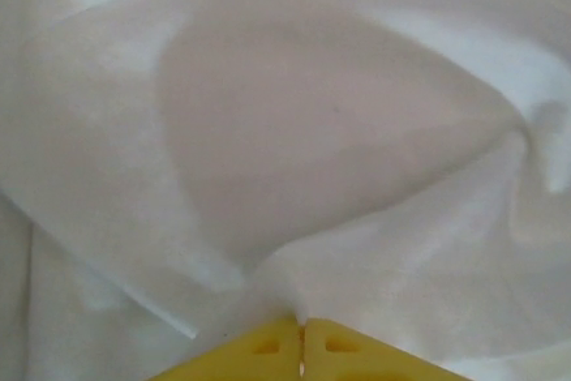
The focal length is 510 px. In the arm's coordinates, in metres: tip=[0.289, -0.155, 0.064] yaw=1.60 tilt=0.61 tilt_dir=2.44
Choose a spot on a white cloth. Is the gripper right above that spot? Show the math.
White cloth: at (308, 131)
Going straight down, the gripper lands at: (238, 294)
Gap right in the picture ≈ 0.022 m
Gap up in the picture ≈ 0.041 m
Picture right, in the arm's axes = (cos(yaw), sin(yaw)) = (cos(1.60), sin(1.60)) = (-0.029, 1.000)
Picture up, in the arm's axes = (-sin(yaw), cos(yaw)) = (-1.000, -0.029)
Move = gap right × picture right + gap up × picture up = 0.022 × (-0.029, 1.000) + 0.041 × (-1.000, -0.029) = (-0.042, 0.021) m
Target = tip + move = (0.289, -0.155) + (-0.042, 0.021) = (0.247, -0.134) m
Length of the move = √((-0.042)² + 0.021²) = 0.047 m
Lined up (within 0.02 m)? 0.047 ≥ 0.02, so no
